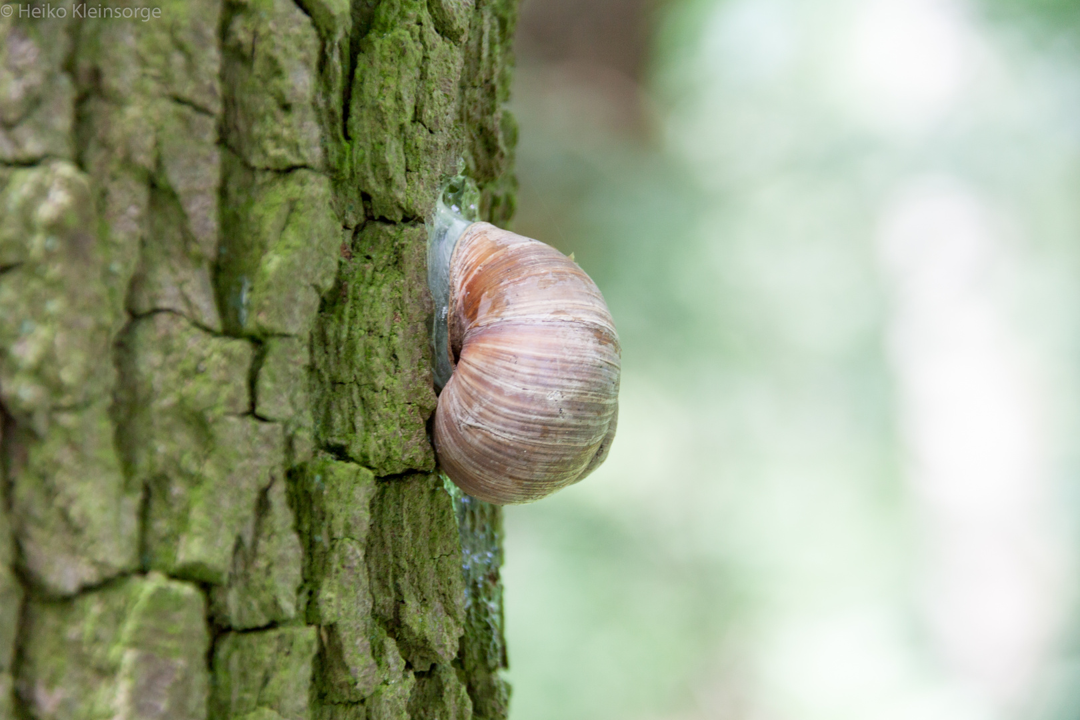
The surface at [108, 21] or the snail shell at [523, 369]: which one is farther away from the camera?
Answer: The snail shell at [523, 369].
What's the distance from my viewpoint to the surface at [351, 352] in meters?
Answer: About 0.142 m.
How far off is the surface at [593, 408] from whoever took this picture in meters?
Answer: About 0.147 m.
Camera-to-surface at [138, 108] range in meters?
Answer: About 0.121 m.
